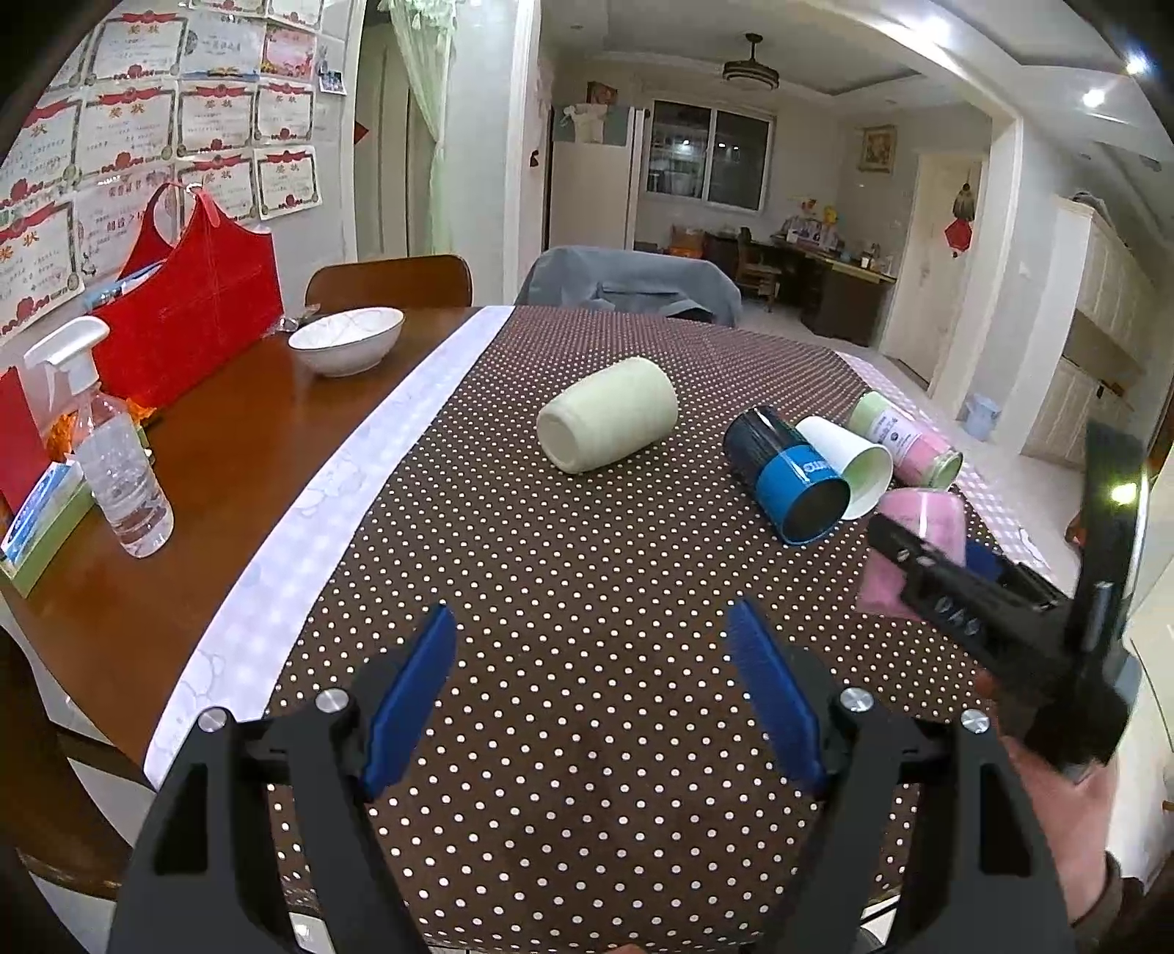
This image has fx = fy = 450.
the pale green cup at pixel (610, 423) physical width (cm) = 7
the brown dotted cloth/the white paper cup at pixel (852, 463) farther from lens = white paper cup
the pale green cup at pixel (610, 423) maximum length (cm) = 13
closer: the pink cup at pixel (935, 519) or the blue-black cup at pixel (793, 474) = pink cup
